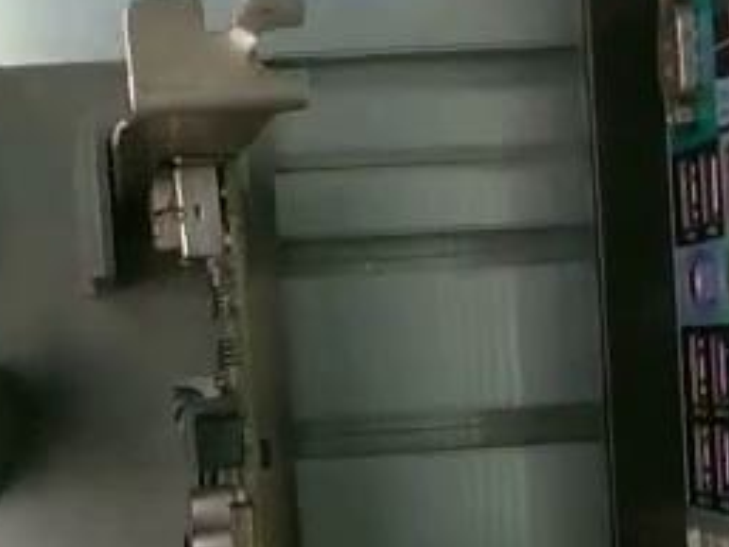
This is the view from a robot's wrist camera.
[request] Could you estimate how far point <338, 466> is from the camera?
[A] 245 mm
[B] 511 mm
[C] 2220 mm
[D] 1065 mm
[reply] A
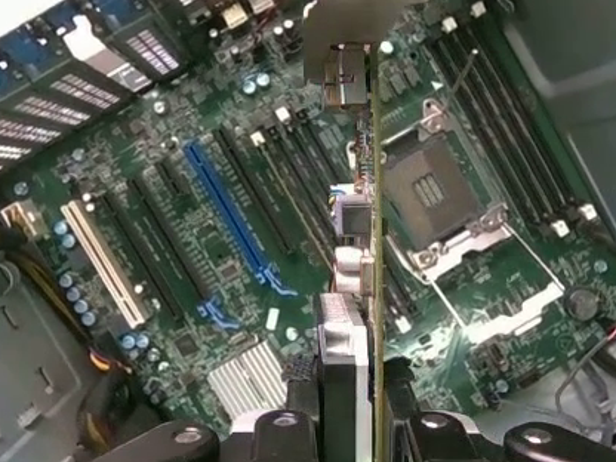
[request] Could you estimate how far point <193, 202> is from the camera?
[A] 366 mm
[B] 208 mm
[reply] A
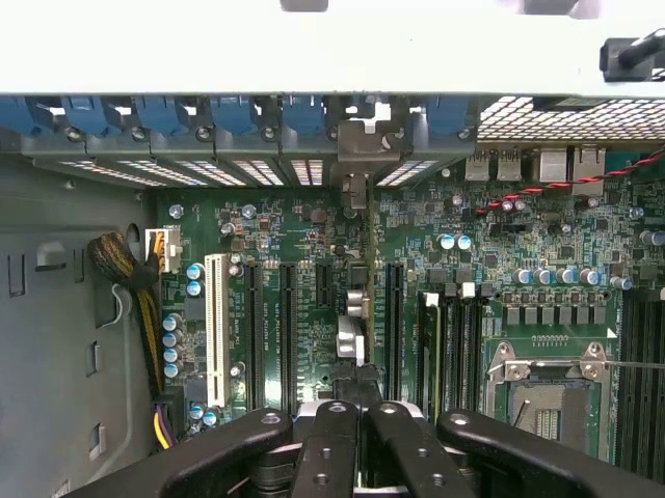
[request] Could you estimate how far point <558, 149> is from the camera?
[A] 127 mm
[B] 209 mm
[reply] B
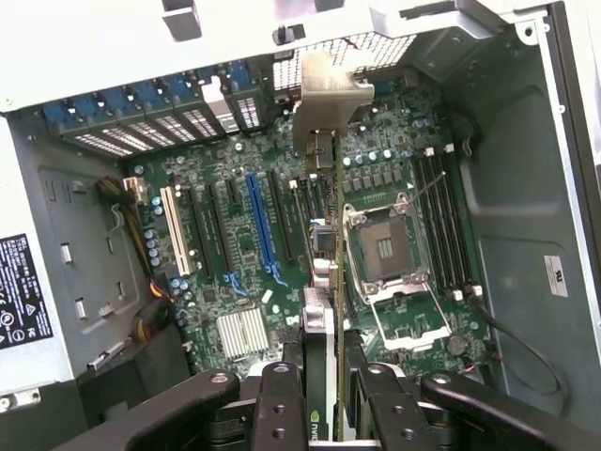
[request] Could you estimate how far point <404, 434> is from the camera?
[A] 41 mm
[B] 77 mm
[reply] B
